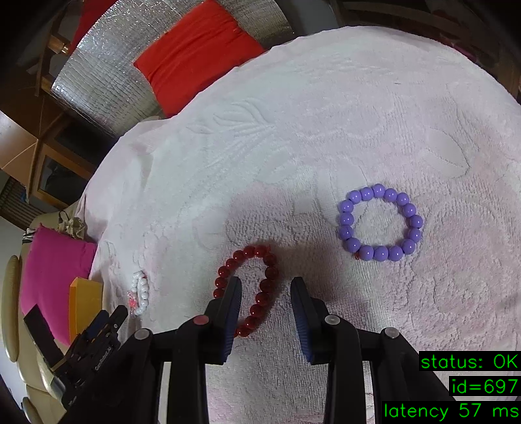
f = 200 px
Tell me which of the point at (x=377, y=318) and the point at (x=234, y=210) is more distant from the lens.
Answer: The point at (x=234, y=210) is more distant.
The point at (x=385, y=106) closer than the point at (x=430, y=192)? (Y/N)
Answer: N
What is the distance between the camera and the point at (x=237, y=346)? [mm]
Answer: That's 132 millimetres.
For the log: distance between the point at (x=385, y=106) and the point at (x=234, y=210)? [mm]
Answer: Close to 180 millimetres.
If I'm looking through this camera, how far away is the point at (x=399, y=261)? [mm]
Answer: Roughly 102 millimetres.
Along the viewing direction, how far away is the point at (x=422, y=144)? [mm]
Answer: The point at (x=422, y=144) sits about 113 millimetres away.
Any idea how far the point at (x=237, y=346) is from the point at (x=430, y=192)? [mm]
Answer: Approximately 181 millimetres.
